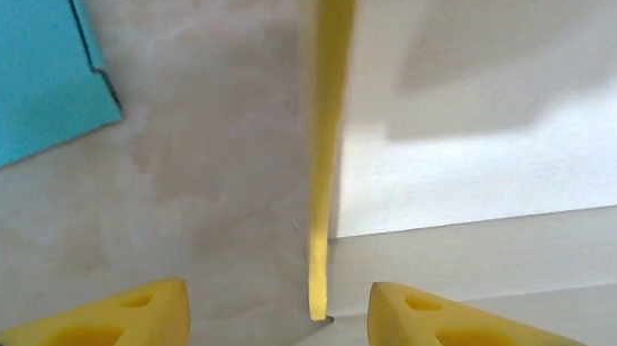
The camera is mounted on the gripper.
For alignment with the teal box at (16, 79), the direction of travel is left.
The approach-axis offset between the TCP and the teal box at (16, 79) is 11.7 cm.
